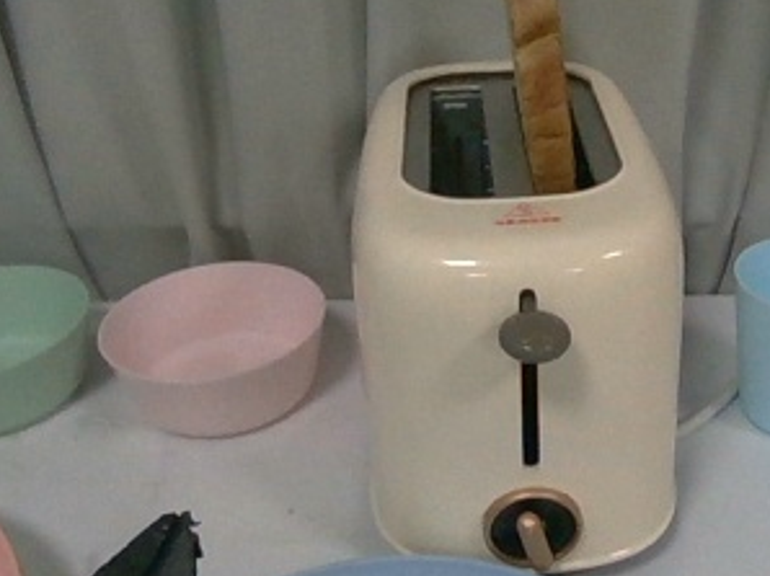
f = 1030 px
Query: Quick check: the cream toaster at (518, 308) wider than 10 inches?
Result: no
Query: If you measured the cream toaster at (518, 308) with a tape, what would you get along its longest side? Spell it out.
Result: eight inches
